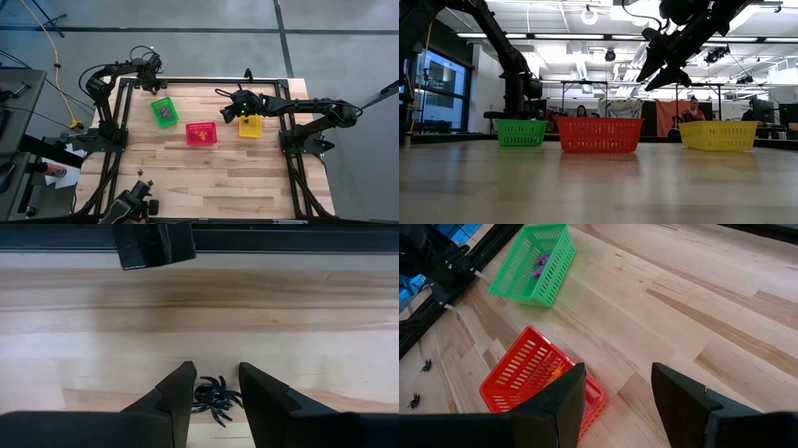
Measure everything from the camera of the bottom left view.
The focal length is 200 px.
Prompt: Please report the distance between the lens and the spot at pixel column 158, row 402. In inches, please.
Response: 2.5 inches

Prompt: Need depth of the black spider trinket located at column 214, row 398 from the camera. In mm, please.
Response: 108 millimeters

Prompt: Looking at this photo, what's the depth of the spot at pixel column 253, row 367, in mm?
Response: 96 millimeters

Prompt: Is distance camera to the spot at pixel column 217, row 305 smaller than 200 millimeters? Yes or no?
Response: yes

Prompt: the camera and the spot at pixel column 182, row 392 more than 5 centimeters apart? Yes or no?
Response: yes

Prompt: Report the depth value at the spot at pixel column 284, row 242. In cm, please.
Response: 8.2 centimeters

